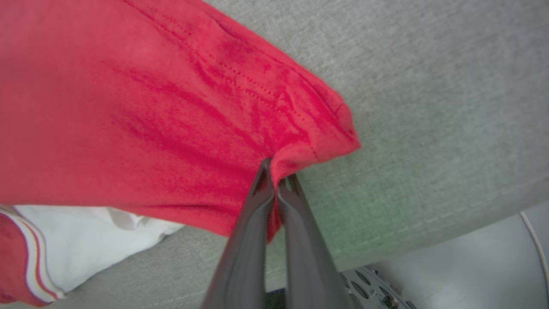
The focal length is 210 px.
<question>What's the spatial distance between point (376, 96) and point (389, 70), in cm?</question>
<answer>1.1</answer>
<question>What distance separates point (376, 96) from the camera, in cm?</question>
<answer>8.5</answer>
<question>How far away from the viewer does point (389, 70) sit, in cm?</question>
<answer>8.3</answer>
